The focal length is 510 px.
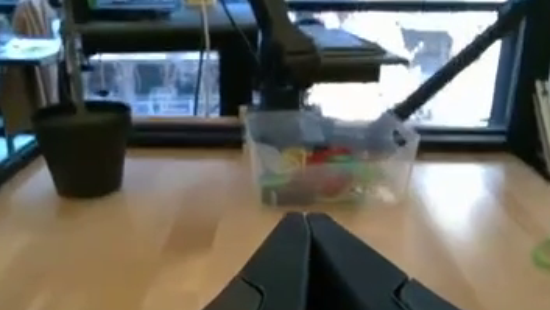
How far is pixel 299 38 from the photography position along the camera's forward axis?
28.99 inches

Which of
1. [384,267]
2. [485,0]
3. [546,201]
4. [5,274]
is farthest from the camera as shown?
[485,0]

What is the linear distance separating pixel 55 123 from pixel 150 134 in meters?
0.229

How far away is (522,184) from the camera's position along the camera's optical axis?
0.679 metres

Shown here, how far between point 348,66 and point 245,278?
3.678 ft

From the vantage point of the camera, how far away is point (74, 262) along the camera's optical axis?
47.8cm

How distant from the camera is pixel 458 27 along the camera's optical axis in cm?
329.3

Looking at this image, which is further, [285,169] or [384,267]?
[285,169]

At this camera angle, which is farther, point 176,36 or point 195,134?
point 176,36

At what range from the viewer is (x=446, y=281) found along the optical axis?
18.28 inches

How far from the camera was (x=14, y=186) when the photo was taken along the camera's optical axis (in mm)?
638

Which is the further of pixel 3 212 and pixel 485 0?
pixel 485 0

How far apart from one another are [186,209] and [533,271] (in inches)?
14.35

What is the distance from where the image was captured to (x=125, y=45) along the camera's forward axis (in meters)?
1.180

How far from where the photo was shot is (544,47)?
72.8 centimetres

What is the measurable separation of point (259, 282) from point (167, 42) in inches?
46.43

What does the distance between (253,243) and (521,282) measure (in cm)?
25.2

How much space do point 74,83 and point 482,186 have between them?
1.766 ft

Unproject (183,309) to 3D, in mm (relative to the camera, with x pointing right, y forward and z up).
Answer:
(-77, 418, -128)

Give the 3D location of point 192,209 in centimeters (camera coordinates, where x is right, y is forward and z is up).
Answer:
(-9.7, 58.8, -6.4)

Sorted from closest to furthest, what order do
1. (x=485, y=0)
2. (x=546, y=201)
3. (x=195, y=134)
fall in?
(x=546, y=201)
(x=195, y=134)
(x=485, y=0)

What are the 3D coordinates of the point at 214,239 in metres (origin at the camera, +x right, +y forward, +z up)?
(-0.064, 0.527, -0.088)

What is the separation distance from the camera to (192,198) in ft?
2.019
